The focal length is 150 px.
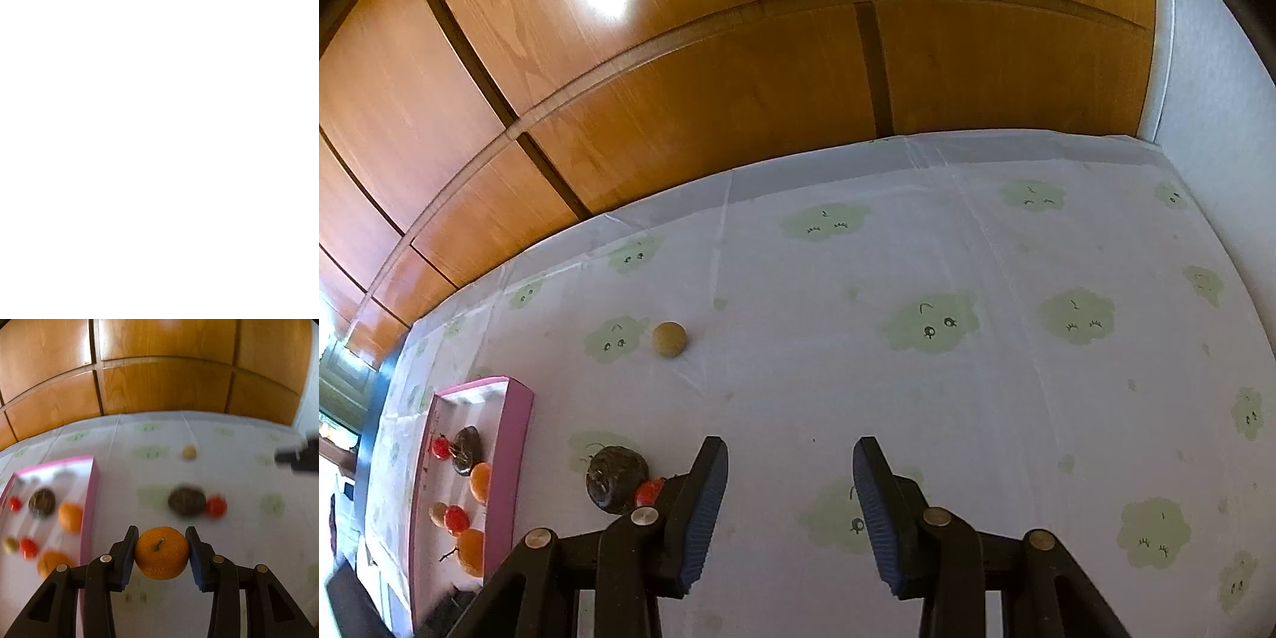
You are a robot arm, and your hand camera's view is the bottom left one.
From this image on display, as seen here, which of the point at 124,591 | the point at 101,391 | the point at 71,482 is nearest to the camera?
the point at 124,591

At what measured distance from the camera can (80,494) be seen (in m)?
0.192

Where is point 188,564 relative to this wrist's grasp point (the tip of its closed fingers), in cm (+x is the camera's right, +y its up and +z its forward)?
(2.9, -4.4, 0.8)

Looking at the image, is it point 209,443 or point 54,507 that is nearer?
point 54,507

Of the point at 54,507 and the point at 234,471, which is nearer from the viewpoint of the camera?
the point at 54,507

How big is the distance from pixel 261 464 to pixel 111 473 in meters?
0.286

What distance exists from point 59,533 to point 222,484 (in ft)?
0.780

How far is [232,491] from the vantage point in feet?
0.676

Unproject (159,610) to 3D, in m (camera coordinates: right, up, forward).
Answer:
(0.000, -0.124, 0.101)

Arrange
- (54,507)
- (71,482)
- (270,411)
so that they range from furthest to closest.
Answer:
(270,411), (71,482), (54,507)

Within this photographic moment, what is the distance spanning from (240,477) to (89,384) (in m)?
0.426

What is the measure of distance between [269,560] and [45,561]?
9.75 inches

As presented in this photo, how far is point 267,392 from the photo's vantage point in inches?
14.18

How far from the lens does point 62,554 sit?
0.369 ft

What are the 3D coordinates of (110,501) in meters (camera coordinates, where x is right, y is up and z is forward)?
(-0.065, -0.030, 0.192)

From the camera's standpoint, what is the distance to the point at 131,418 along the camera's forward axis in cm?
36.4

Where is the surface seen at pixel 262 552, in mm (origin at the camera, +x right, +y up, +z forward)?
(129, -89, 138)

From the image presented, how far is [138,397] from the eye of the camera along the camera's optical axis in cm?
37.8

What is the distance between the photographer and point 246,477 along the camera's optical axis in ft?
0.747

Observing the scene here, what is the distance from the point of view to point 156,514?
180mm

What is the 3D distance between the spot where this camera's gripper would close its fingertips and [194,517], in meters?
0.064

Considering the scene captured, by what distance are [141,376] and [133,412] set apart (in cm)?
11.0

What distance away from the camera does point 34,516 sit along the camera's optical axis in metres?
0.161

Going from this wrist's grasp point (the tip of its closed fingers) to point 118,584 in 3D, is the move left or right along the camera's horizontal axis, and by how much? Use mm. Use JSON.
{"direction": "left", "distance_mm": 21}

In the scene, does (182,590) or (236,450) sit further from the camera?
(236,450)

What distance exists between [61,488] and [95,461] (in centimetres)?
7.1

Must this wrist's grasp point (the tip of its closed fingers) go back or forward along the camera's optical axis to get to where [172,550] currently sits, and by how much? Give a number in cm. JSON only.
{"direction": "back", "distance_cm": 4.3}
